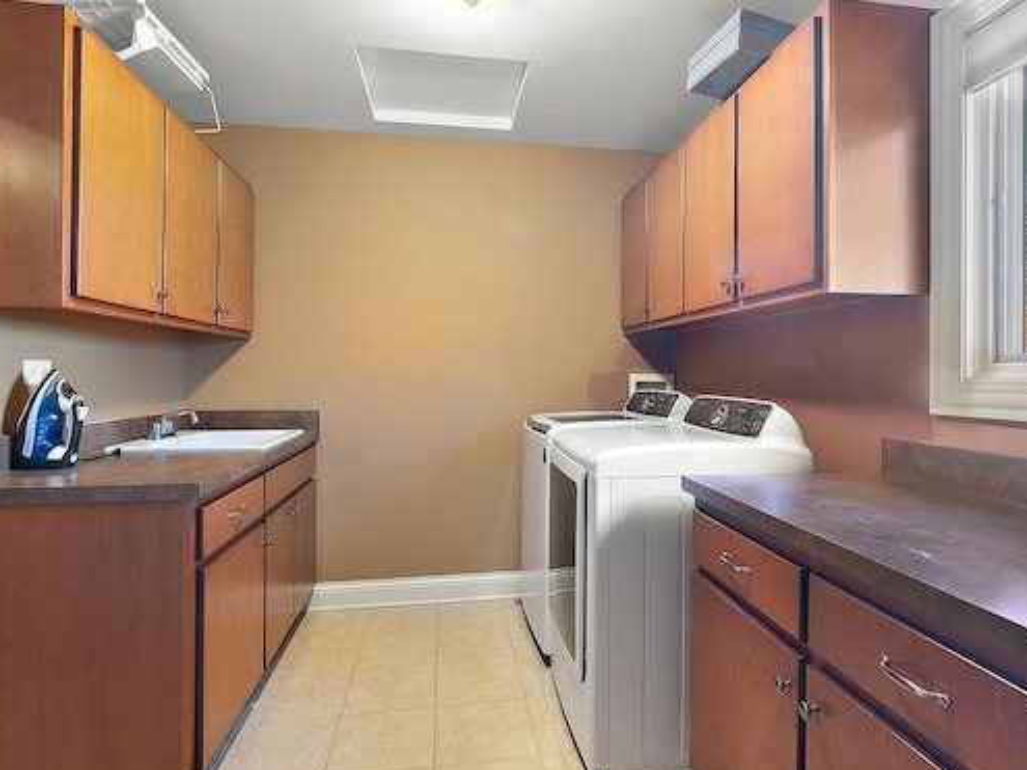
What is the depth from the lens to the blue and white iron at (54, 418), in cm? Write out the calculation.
Opposite edges: (58, 369), (36, 469)
Physical size across the view ~ 29.1 cm
Size in pixels = sqrt((58 - 36)**2 + (469 - 369)**2) = 102 px
Focal length ~ 570 px
Depth = focal length * physical size / size in pixels = 570 * 29.1 / 102 = 162.6 cm
